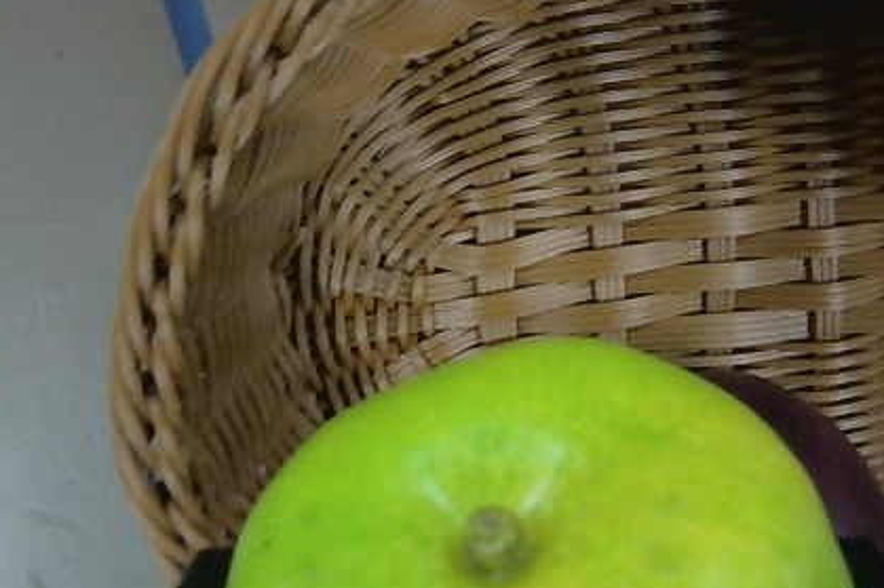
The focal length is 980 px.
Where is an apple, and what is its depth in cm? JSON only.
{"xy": [551, 530], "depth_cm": 12.8}
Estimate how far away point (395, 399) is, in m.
0.15
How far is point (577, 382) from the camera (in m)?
0.14
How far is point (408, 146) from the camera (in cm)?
27.2
